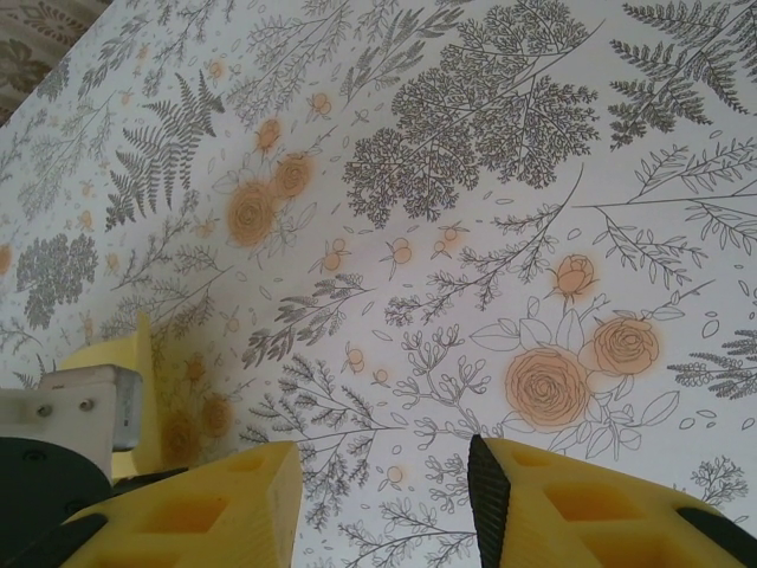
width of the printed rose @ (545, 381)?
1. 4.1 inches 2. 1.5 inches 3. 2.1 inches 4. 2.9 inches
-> 2
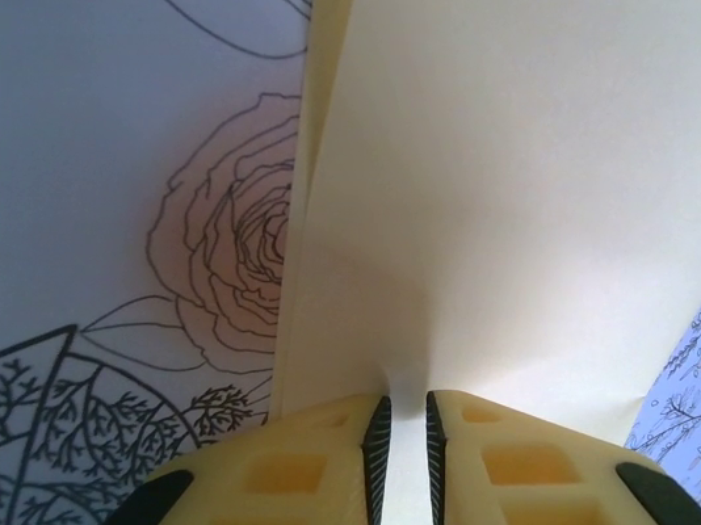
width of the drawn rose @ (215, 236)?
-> 0.6 inches
